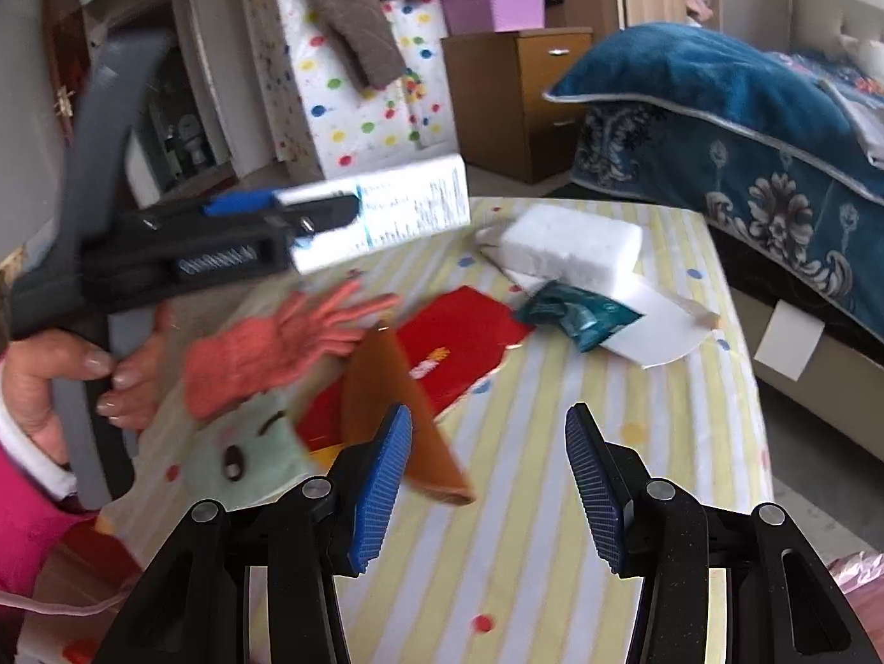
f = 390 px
length estimate for the white foam block at 583,249	10.6 cm
the orange knitted glove camera depth	26.8 cm
the orange knitted glove at 264,354 → the white foam block at 583,249 length	25.5 cm
measured depth of the white foam block at 583,249	28.3 cm
